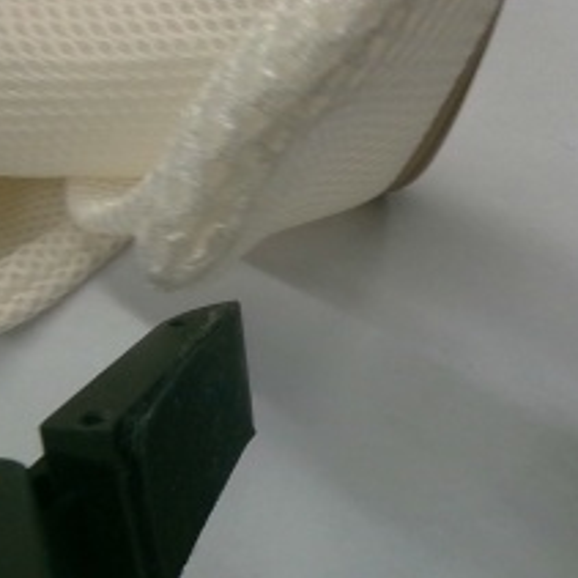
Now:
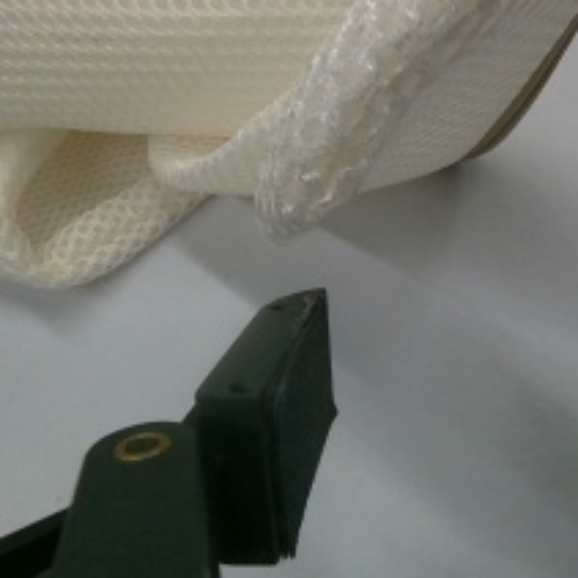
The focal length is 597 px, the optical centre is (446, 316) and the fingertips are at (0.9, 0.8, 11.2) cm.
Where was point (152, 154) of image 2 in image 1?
[70, 197]
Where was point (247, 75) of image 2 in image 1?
[161, 115]
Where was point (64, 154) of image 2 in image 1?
out of view
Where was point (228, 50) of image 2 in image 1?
[139, 93]
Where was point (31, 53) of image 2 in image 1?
out of view
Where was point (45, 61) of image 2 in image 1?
out of view
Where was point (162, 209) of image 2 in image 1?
[85, 252]
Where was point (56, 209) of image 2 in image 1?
out of view
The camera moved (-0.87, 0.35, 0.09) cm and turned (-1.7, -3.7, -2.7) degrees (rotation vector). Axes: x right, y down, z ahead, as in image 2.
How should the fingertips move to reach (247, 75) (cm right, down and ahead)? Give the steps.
In image 1: (161, 115)
Lens distortion: small
With the camera's turn undone = (161, 115) rotated by (1.7, 3.7, 2.7) degrees = (214, 89)
Parallax in x = 214 - 247 = -33 px
Pixels from centre = 214 - 446 = -232 px
Depth = (focal length * move right - pixels from centre * move ahead) / parallax = (597 * (-0.87) - (-232) * 0.09) / (-33) = (-519.39 - (-20.88)) / (-33) = -498.51 / (-33) = 15.1 cm
Right of the camera = (x - centre x) * depth / focal length = (247 - 446) * 15.1 / 597 = -5.0 cm
Down from the camera = (y - centre y) * depth / focal length = (75 - 316) * 15.1 / 597 = -6.1 cm
From the fingertips = (right, down, depth) - fingertips = (-5.0, -6.1, 15.1) - (0.9, 0.8, 11.2) = (-5.9, -6.9, 3.9) cm
Would the fingertips close on that exact spot? no
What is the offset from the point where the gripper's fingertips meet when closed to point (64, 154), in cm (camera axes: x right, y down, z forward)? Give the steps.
In image 1: out of view, so can't triangulate
Estimated depth: about 19.3 cm
Right of the camera: about -12.5 cm
Down from the camera: about -5.3 cm
From the fingertips = (right, down, depth) - fingertips = (-12.5, -5.3, 19.3) - (0.9, 0.8, 11.2) = (-13.4, -6.1, 8.1) cm
Would the fingertips close on that exact spot? no
